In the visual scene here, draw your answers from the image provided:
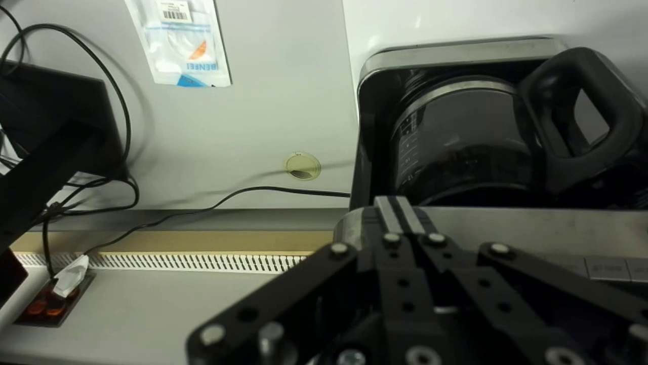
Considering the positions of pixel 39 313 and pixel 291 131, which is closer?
pixel 291 131

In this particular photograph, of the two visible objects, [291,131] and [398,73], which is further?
[291,131]

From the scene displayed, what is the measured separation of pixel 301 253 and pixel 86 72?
0.488 meters

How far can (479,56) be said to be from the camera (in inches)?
13.85

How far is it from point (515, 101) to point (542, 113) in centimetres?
2.4

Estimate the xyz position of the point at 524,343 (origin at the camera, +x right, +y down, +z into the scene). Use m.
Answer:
(0.041, 0.033, 0.076)

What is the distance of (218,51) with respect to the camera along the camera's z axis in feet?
1.903

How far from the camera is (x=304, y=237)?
0.696 meters

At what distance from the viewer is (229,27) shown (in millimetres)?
551

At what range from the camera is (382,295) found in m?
0.095

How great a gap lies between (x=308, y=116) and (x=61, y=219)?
2.403ft

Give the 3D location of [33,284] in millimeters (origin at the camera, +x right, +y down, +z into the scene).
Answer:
(-609, 209, 777)

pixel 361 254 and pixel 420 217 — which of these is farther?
pixel 420 217

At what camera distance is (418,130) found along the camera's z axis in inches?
12.91

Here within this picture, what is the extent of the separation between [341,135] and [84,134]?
0.476 meters

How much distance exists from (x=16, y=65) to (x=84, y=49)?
149mm

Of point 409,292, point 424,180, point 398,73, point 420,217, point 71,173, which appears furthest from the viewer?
point 71,173

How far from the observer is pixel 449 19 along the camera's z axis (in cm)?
37.1

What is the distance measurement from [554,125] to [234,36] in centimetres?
44.6

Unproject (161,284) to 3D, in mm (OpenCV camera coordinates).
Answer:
(-324, 199, 735)

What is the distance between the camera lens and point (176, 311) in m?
0.688

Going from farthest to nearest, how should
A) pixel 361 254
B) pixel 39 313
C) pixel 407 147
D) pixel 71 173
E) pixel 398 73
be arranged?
pixel 39 313
pixel 71 173
pixel 398 73
pixel 407 147
pixel 361 254

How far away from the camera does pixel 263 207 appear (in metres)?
0.809
